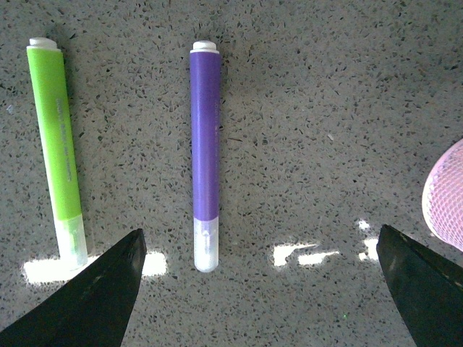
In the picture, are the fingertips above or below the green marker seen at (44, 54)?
below

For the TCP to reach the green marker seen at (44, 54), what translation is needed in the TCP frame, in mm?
103 millimeters to the left; 51 millimeters up; 78 millimeters forward

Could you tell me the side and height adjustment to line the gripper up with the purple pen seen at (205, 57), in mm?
22 millimeters to the left; 49 millimeters up

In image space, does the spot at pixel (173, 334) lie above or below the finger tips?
below

